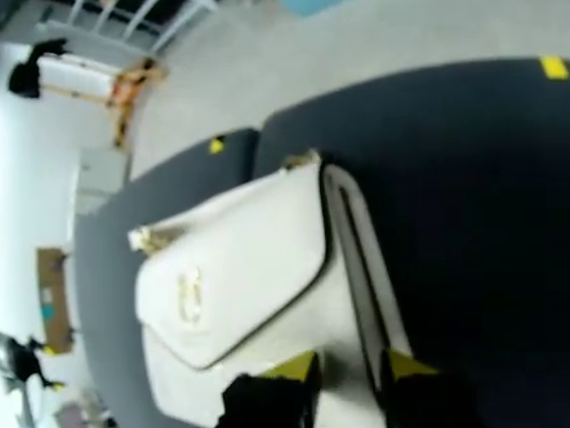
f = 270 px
<question>Given the point at x=379, y=141 and the point at x=308, y=230, return the one farther from the camera.</question>
<answer>point at x=379, y=141</answer>
<question>Is the point at x=194, y=359 nearer than 60 mm to the camera or not?</question>
<answer>nope</answer>
<question>Which sits further from the lens, the point at x=155, y=340 or the point at x=467, y=277?</question>
<answer>point at x=155, y=340</answer>
